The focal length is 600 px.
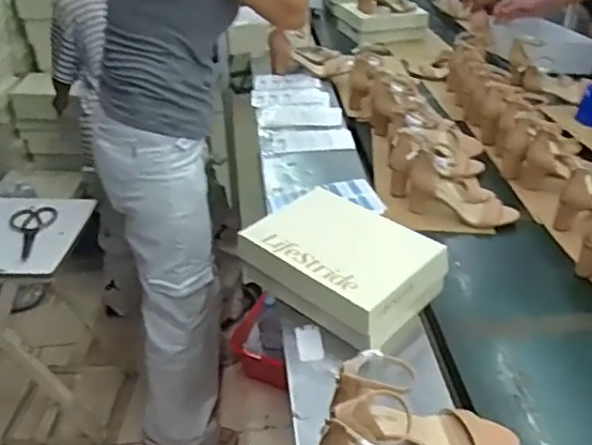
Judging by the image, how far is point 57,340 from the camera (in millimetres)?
2179

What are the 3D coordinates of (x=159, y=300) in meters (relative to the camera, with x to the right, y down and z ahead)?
(-0.318, 0.182, 1.451)

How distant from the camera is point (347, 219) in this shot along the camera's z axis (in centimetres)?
110.3

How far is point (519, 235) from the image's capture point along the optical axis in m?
1.285

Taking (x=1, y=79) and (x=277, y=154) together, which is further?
(x=1, y=79)

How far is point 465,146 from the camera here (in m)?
1.622

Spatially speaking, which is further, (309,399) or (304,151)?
(304,151)

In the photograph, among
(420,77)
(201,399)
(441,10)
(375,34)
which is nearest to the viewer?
(201,399)

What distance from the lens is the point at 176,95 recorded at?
1.202 m

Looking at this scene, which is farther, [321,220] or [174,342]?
[174,342]

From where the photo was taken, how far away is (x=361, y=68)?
5.666 ft

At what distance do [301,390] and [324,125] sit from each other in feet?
3.028

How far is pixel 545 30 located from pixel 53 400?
6.470ft

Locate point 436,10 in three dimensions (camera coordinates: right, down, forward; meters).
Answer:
(0.657, -0.992, 2.750)

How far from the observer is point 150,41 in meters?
1.163

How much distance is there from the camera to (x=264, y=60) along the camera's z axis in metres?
2.050

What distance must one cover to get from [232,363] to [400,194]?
0.926m

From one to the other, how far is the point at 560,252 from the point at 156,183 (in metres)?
0.862

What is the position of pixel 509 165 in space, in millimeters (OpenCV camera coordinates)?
(545, -146, 1498)

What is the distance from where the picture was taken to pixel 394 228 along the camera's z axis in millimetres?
1066

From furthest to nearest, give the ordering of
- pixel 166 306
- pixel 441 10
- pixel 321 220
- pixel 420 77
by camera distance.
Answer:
pixel 441 10 → pixel 420 77 → pixel 166 306 → pixel 321 220

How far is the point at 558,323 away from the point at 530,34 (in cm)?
129.7

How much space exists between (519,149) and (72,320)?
1626mm
